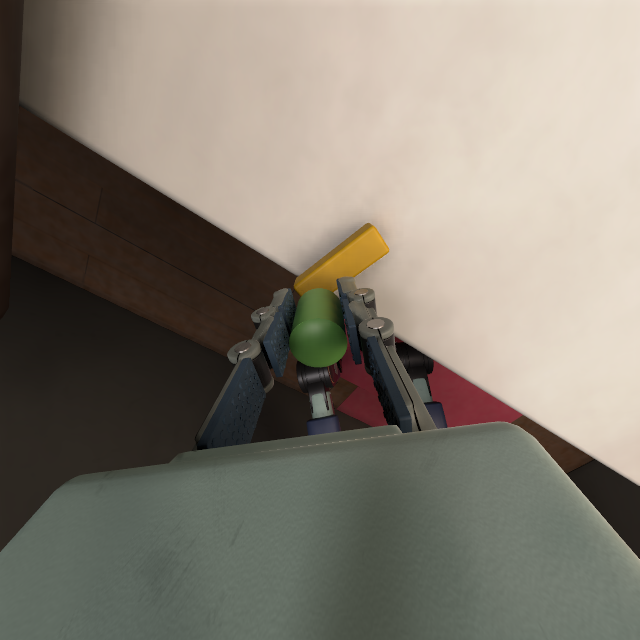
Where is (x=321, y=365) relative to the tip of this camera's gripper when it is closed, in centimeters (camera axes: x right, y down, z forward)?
(0.4, 3.6, -1.7)

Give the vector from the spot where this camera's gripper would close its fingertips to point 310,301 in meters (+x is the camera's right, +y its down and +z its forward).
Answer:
(-0.004, -0.005, -0.005)

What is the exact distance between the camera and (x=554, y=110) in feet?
0.543

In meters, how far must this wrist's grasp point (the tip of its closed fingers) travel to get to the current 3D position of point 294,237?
0.074

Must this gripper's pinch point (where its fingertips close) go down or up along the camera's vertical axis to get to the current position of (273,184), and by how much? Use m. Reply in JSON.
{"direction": "up", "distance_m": 0.097}

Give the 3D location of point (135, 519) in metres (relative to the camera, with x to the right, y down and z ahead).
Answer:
(-0.031, 0.033, 0.040)

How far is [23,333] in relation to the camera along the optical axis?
77.2 centimetres

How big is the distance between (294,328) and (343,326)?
31 millimetres

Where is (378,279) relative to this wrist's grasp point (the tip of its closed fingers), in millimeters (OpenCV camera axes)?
(56, -30, 52)

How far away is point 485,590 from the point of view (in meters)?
0.026

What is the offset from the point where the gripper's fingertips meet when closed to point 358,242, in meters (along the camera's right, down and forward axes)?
(0.032, -0.051, 0.013)

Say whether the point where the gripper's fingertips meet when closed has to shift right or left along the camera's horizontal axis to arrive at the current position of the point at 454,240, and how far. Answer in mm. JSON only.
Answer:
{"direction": "right", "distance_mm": 117}

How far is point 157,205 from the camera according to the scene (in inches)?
34.51

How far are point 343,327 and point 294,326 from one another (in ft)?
0.099

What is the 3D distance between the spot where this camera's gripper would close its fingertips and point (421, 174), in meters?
0.130

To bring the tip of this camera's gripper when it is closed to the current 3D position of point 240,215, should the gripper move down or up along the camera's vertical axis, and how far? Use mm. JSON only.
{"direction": "up", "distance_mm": 78}

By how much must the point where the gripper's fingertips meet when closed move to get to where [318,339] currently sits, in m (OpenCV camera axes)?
(0.002, 0.019, -0.027)

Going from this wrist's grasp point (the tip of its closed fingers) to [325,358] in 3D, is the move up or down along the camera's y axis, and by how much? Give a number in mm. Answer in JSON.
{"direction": "down", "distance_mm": 31}

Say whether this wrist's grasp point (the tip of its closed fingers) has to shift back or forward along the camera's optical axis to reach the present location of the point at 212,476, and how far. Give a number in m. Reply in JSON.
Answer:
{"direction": "back", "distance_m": 0.126}

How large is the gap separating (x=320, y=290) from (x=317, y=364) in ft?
0.190
